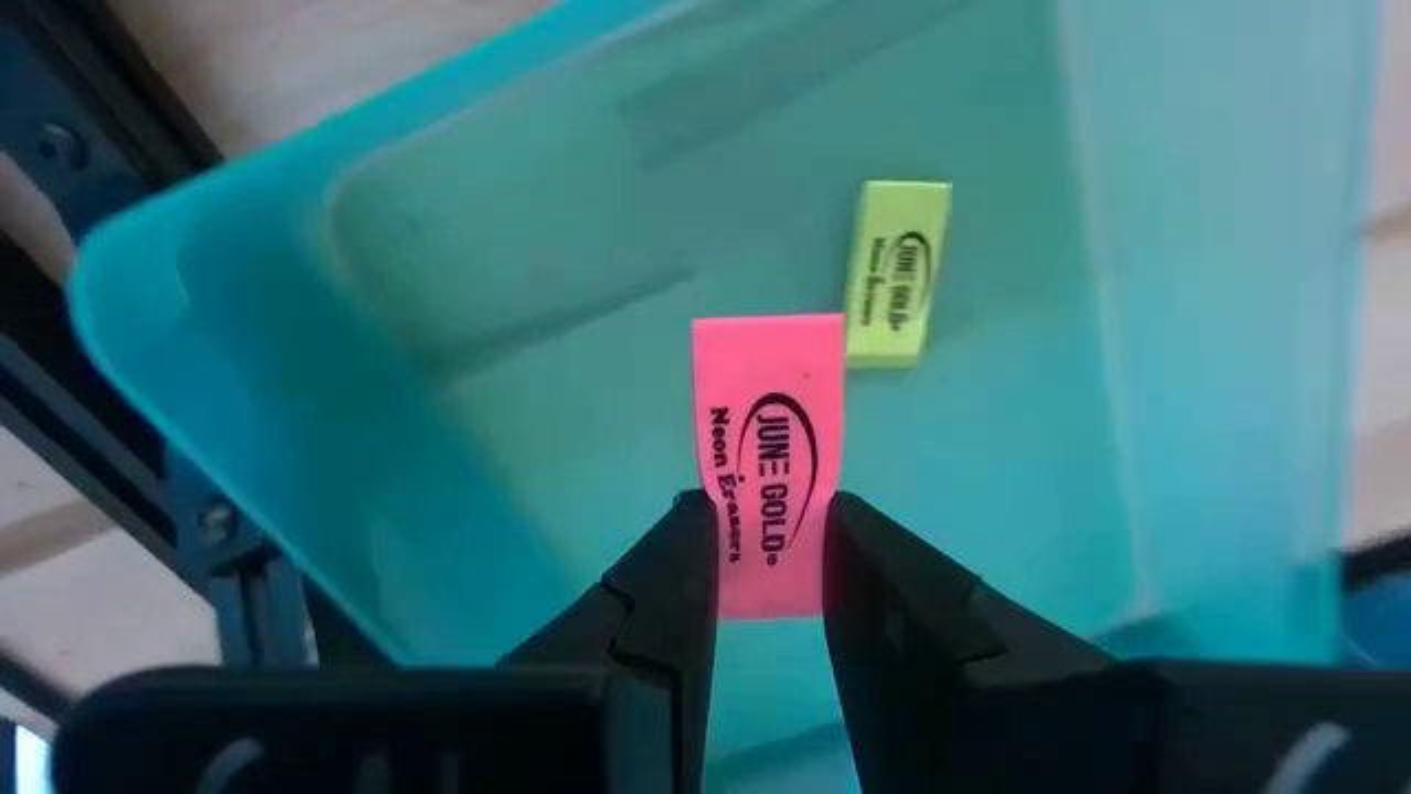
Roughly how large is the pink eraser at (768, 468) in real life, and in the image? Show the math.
True span ≈ 4.3 cm
Opposite edges: (768, 318), (768, 616)
Span in pixels = 616 - 318 = 298 px
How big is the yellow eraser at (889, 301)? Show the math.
True span ≈ 4.5 cm
Opposite edges: (880, 365), (908, 184)
Span in pixels = sqrt((908 - 880)^2 + (365 - 184)^2) = 183 px
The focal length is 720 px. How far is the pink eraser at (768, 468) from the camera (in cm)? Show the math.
Depth = focal length * true span / span in pixels = 720 * 4.3 / 298 = 10.4 cm
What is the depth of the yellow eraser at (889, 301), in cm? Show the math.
Depth = focal length * true span / span in pixels = 720 * 4.5 / 183 = 17.7 cm
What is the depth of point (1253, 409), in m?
0.212
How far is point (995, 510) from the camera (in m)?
0.224
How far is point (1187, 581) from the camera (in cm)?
25.0
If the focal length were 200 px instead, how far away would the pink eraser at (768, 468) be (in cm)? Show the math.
Depth = focal length * true span / span in pixels = 200 * 4.3 / 298 = 2.9 cm
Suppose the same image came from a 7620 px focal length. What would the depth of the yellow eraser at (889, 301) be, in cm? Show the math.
Depth = focal length * true span / span in pixels = 7620 * 4.5 / 183 = 187.4 cm
